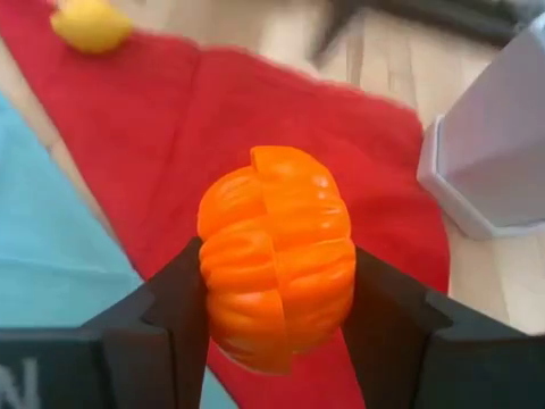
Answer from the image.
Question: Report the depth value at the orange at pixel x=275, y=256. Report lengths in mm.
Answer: 83 mm

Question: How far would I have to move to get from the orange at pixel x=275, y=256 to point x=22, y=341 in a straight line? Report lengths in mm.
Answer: 56 mm

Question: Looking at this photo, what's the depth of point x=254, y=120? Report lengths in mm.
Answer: 319 mm

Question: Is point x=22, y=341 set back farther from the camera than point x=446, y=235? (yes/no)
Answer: no

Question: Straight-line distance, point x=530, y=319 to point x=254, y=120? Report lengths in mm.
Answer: 279 mm

